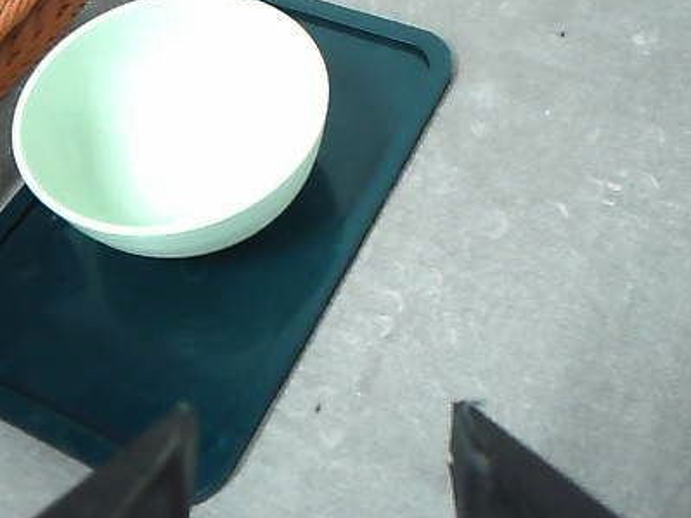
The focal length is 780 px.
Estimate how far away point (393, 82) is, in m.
0.40
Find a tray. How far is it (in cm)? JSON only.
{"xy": [167, 347], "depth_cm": 33.6}
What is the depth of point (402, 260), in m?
0.35
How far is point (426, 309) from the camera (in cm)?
33.8
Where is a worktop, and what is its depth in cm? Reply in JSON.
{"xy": [652, 175], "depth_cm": 36.3}
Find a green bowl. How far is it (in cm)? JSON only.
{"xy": [170, 116], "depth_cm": 38.2}
